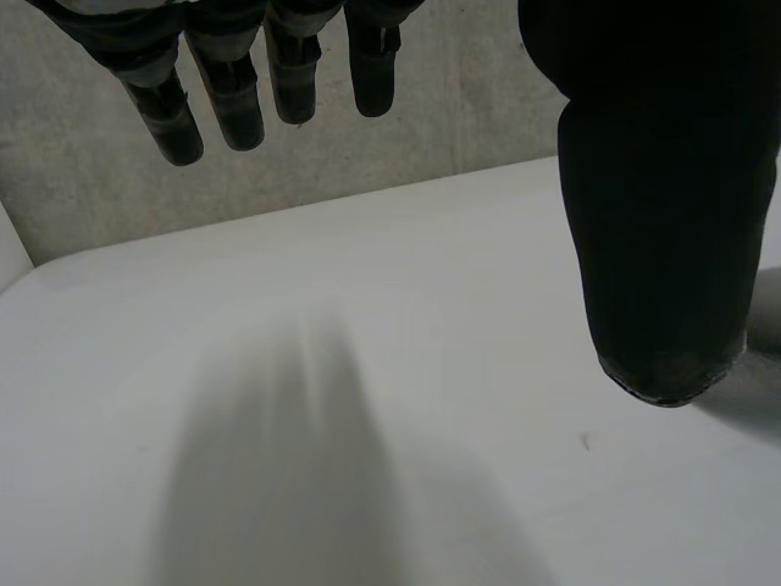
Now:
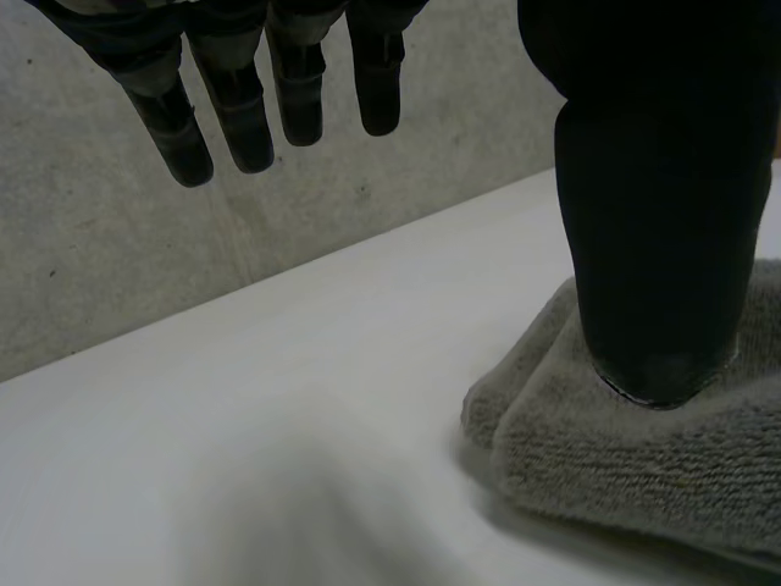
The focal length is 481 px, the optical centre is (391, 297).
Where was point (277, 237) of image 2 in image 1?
[498, 130]
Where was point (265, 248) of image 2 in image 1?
[484, 139]
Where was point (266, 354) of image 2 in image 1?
[502, 227]
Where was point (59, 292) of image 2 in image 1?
[301, 145]
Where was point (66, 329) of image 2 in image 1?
[300, 180]
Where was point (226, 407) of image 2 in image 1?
[475, 260]
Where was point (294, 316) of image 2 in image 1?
[522, 202]
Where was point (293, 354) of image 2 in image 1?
[533, 231]
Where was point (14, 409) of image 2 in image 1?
[263, 236]
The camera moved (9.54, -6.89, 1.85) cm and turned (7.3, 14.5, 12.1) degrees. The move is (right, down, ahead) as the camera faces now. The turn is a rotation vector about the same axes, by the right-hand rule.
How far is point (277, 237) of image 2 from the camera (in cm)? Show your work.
Match in image 1: (498, 130)
Lens distortion: small
Corrected for the turn = (498, 130) rotated by (-7.3, -14.5, -12.1) degrees = (345, 193)
Disparity in x = 345 − 277 = 68 px
Pixels from centre = 345 − 391 = -46 px
Depth = (focal length × move right − pixels from centre × move ahead) / disparity = (481 × 9.54 − (-46) × 1.85) / 68 = (4588.74 − (-85.1)) / 68 = 4673.84 / 68 = 68.7 cm
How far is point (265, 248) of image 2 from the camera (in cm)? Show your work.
Match in image 1: (484, 139)
Lens distortion: small
Corrected for the turn = (484, 139) rotated by (-7.3, -14.5, -12.1) degrees = (333, 203)
Disparity in x = 333 − 265 = 68 px
Pixels from centre = 333 − 391 = -58 px
Depth = (focal length × move right − pixels from centre × move ahead) / disparity = (481 × 9.54 − (-58) × 1.85) / 68 = (4588.74 − (-107.3)) / 68 = 4696.04 / 68 = 69.1 cm
